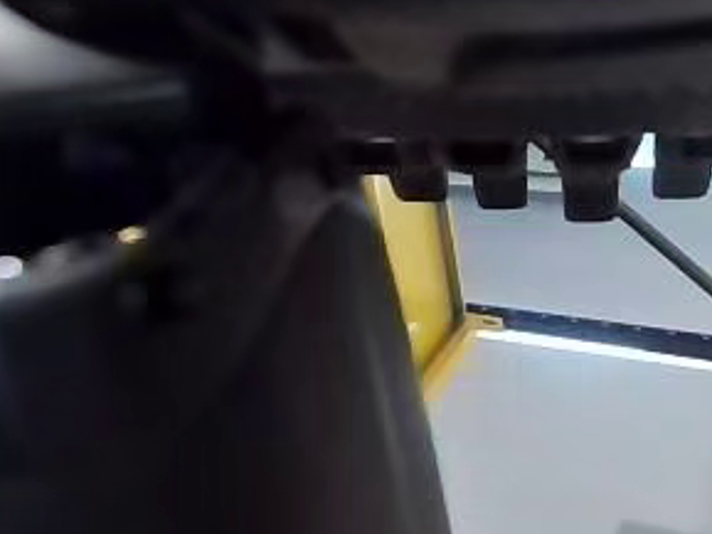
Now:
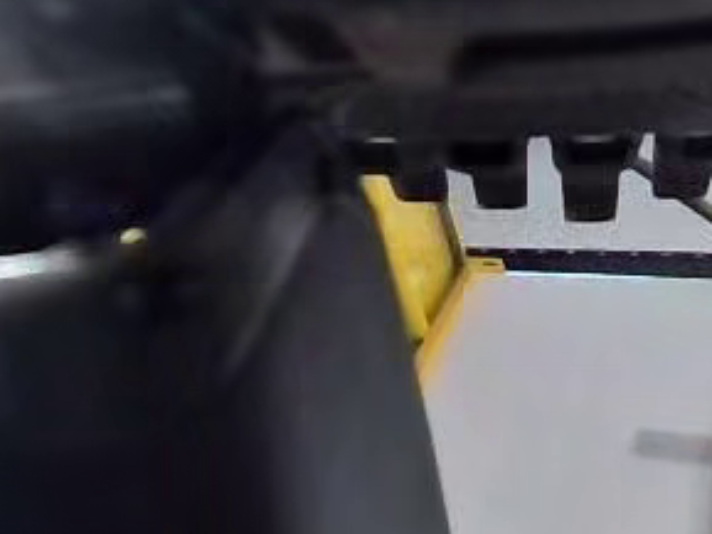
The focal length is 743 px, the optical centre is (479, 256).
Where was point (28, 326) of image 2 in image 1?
on the gripper
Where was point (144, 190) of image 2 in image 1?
on the gripper
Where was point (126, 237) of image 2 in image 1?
on the gripper
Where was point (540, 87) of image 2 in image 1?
on the gripper
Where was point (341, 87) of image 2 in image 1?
on the gripper
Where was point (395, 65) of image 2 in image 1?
on the gripper
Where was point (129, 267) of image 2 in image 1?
on the gripper
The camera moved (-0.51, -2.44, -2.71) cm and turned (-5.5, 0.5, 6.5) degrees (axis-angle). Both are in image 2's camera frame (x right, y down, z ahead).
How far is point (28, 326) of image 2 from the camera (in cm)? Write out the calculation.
In image 1: it moves with the camera, so can't triangulate
Estimated depth ~ 4.5 cm
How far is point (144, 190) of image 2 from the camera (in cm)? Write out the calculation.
In image 1: it moves with the camera, so can't triangulate
Estimated depth ~ 5.2 cm
